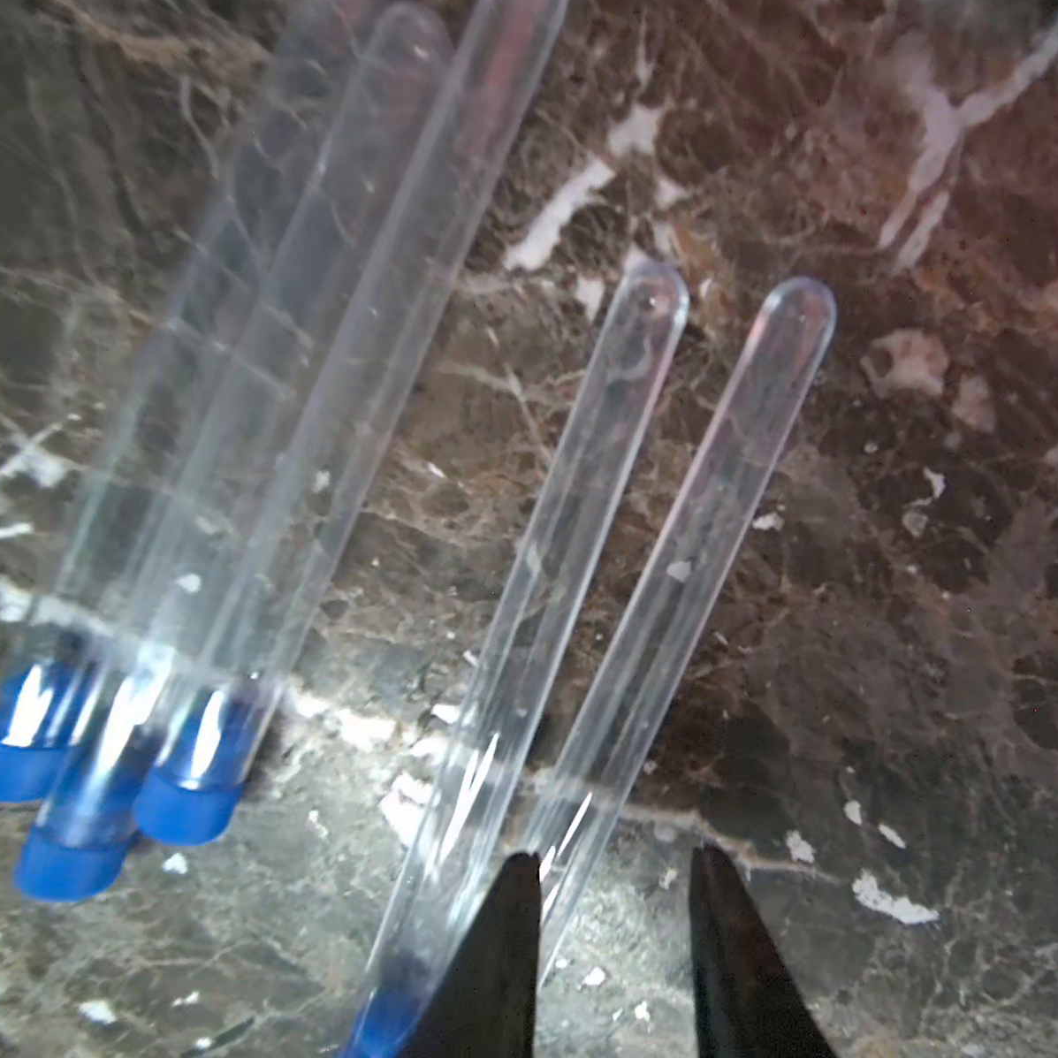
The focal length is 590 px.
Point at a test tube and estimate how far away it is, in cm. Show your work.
Pixel: (447, 875)
Edges: (481, 650), (554, 676)
Apparent size = √((554 - 481)² + (676 - 650)²) = 77 px
Real size ≈ 1.5 cm
Depth = focal length · real size / apparent size = 590 · 1.5 / 77 = 11.5 cm
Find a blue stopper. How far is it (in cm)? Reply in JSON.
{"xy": [58, 875], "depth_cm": 10.5}
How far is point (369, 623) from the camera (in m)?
0.117
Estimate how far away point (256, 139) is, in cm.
11.0
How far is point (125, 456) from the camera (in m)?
0.113
